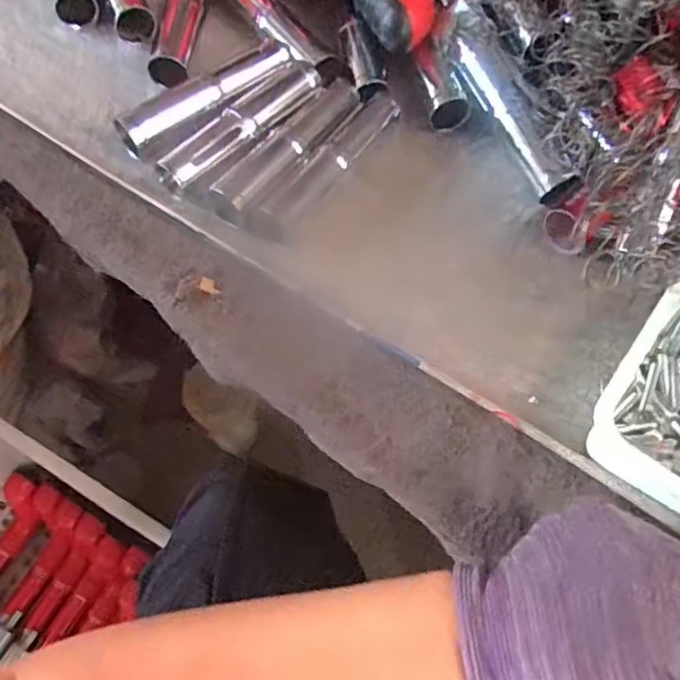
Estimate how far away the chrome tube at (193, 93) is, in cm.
41.0
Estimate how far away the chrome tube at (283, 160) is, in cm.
39.5
